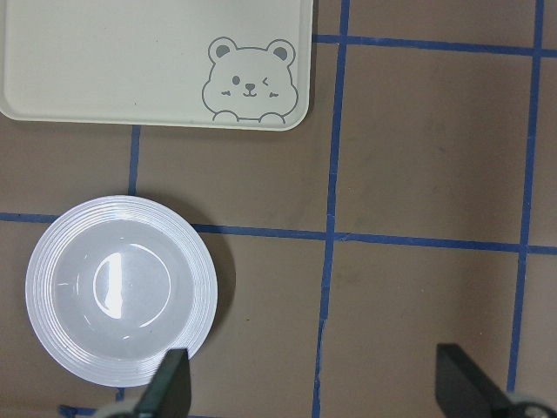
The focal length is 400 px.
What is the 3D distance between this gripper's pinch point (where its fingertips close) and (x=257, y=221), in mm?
342

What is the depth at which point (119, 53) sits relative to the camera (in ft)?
1.60

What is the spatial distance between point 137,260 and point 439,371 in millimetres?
417

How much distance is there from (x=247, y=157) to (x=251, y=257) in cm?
12.3

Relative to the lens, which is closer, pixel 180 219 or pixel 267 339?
pixel 180 219

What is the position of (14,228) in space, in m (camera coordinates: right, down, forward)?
(-0.330, 0.024, 0.500)

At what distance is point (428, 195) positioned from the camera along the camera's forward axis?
49.5 centimetres

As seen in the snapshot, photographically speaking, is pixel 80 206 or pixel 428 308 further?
pixel 428 308

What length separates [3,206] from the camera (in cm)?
49.9

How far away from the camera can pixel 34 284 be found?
1.540 ft

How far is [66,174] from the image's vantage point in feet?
1.63

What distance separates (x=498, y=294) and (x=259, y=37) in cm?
42.8

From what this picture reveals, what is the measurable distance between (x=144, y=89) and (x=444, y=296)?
0.45 meters

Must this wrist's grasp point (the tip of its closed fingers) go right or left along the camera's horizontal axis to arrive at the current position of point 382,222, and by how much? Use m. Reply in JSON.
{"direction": "right", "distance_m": 0.113}

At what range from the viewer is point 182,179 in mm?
496

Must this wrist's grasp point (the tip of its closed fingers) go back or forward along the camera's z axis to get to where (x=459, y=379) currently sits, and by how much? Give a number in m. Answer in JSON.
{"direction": "back", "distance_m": 0.033}

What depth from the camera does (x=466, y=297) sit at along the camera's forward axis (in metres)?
0.50

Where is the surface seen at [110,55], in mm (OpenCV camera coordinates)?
(-205, -186, 489)

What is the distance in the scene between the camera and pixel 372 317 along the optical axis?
500 mm

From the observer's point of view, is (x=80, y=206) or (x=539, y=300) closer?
(x=80, y=206)

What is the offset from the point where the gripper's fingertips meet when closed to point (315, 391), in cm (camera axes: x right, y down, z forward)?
(3.2, 16.9, 34.4)

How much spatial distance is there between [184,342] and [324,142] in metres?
0.29

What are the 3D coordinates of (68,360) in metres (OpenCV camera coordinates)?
(-0.249, 0.178, 0.473)

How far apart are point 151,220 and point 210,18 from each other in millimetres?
252

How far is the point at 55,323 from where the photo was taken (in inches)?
18.69
